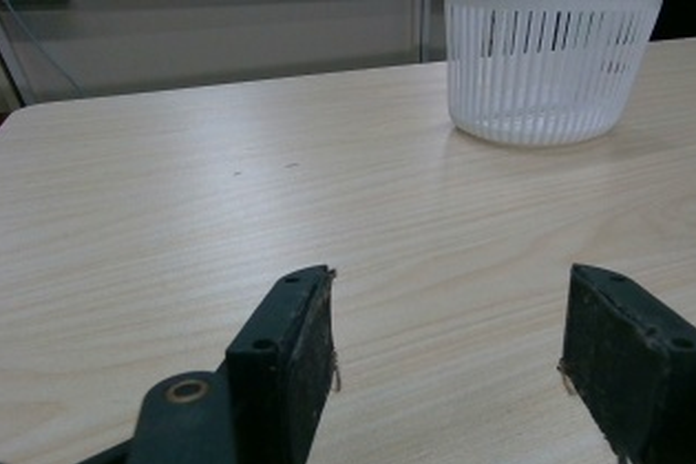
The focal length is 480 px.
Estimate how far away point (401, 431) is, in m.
0.147
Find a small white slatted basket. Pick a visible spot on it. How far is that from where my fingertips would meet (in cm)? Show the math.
Where the fingertips would meet: pixel (451, 297), depth ≈ 11.4 cm
Small white slatted basket: pixel (542, 54), depth ≈ 27.8 cm
Forward = object depth - fingertip depth = 27.8 - 11.4 = 16.4 cm
Right of the fingertips ≈ 6.7 cm
Down from the fingertips ≈ -13.1 cm
Distance = √(forward² + right² + down²) = √(16.4² + 6.7² + (-13.1)²) = 22.0 cm
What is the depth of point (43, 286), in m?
0.201
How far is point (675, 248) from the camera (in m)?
0.230
